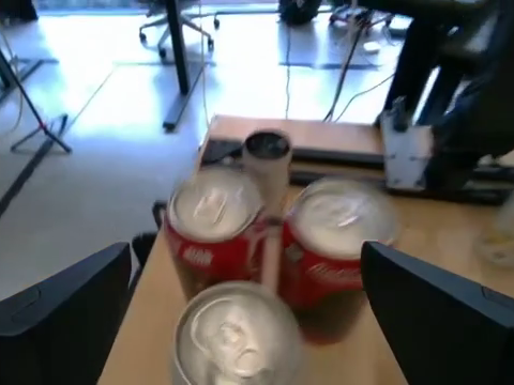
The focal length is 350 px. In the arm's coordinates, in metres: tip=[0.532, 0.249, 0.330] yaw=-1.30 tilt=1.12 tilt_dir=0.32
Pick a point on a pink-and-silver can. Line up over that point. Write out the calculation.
Pink-and-silver can: at (237, 337)
Spot straight below the gripper: (247, 339)
Error right in the picture ≈ -0.005 m
Error up in the picture ≈ 0.000 m
Picture right, in the arm's axes = (cos(yaw), sin(yaw)) = (cos(-1.30), sin(-1.30)) = (0.267, -0.964)
Picture up, in the arm's axes = (-sin(yaw), cos(yaw)) = (0.964, 0.267)
Move = error right · picture right + error up · picture up = -0.005 · (0.267, -0.964) + 0.000 · (0.964, 0.267) = (-0.001, 0.005) m
Goal = tip + move = (0.532, 0.249) + (-0.001, 0.005) = (0.531, 0.254) m
Length of the move = √((-0.001)² + 0.005²) = 0.005 m
Lined up to begin with (within 0.02 m)? 0.005 < 0.02, so yes
